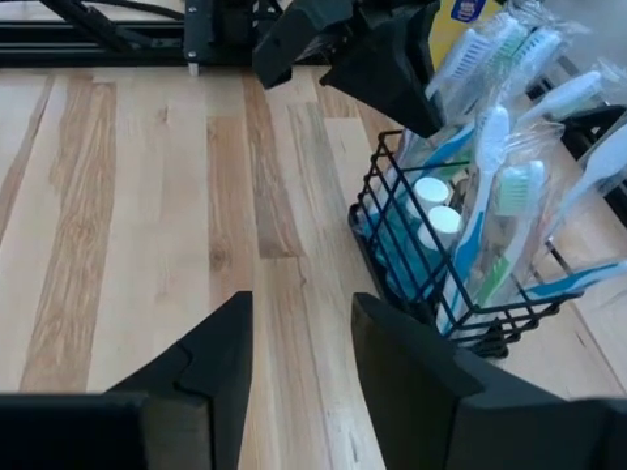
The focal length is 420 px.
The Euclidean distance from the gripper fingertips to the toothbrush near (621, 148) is 18.4 centimeters.
